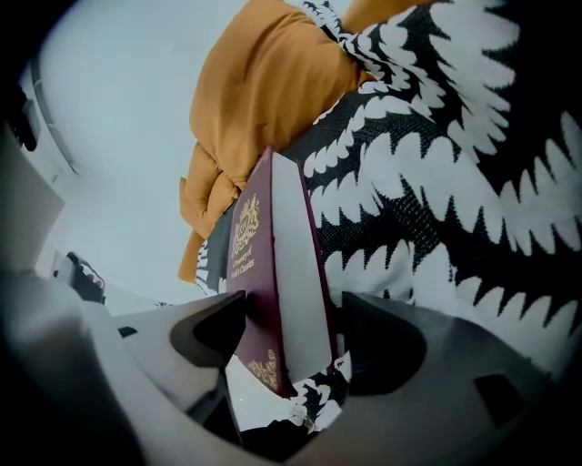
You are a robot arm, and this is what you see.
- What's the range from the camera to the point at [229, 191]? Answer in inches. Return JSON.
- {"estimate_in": 21.5}
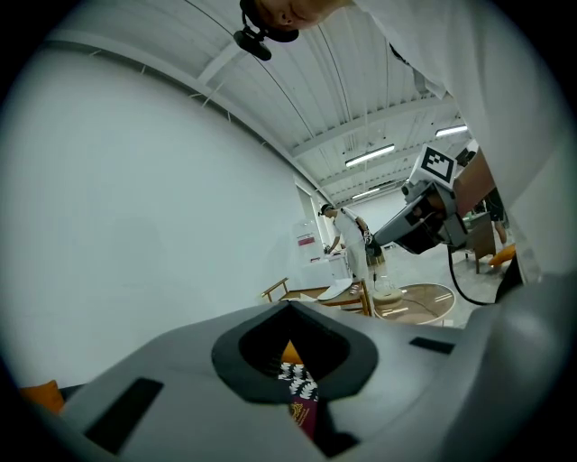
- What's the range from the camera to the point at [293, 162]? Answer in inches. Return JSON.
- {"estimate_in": 107.8}
